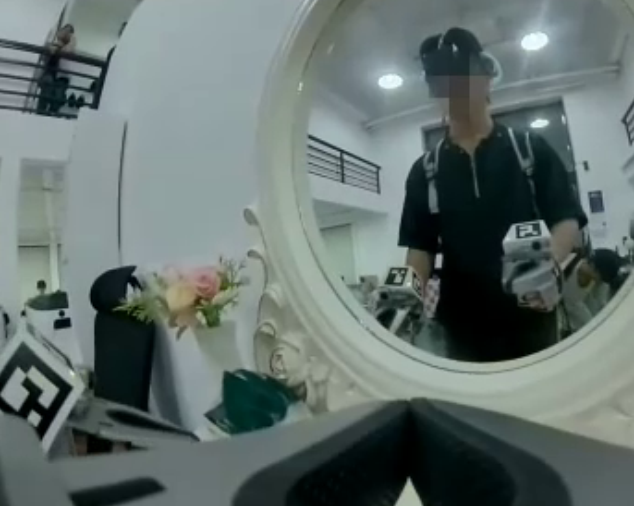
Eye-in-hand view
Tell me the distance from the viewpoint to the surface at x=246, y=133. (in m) ~0.479 m
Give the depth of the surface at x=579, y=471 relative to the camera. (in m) ~0.033 m
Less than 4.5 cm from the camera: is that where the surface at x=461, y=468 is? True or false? False
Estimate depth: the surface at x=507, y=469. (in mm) ~44 mm
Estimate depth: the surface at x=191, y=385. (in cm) ~75.7 cm
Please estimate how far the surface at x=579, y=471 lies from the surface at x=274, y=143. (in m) ~0.449 m
